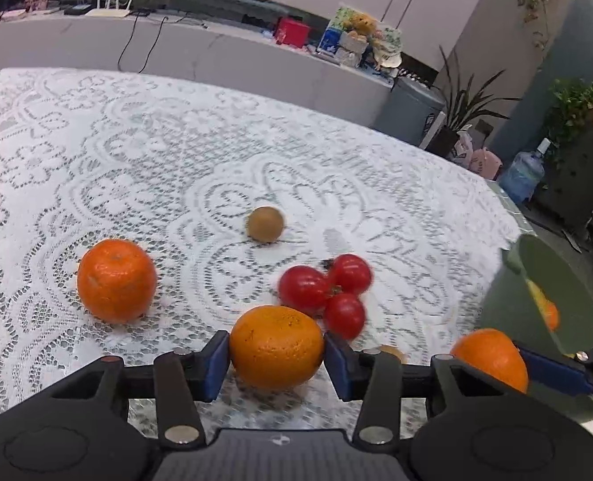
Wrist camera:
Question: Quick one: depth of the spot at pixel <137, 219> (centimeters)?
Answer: 21.3 centimeters

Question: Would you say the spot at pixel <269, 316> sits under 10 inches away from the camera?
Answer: Yes

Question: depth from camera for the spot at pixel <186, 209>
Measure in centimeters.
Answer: 23.9 centimeters

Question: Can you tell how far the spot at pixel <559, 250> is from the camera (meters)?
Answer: 1.985 meters

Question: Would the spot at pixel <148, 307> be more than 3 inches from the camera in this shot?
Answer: Yes

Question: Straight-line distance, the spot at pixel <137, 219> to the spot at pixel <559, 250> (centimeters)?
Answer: 280.0 centimeters

